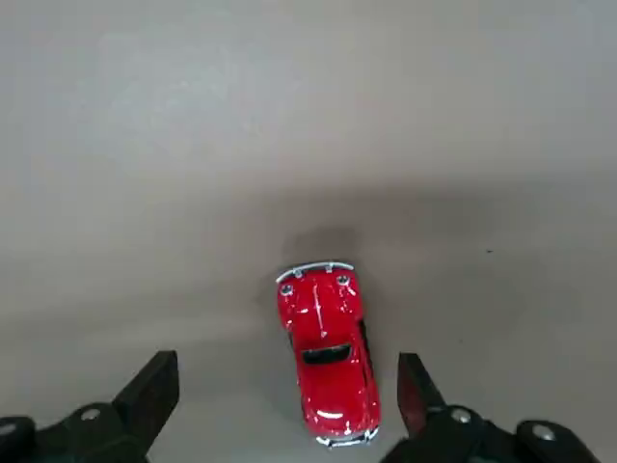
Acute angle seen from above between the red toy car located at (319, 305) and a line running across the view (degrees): 78
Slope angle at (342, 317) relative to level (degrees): 28
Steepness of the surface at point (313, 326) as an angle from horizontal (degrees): 16
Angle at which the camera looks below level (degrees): 77
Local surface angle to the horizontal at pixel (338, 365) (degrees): 7
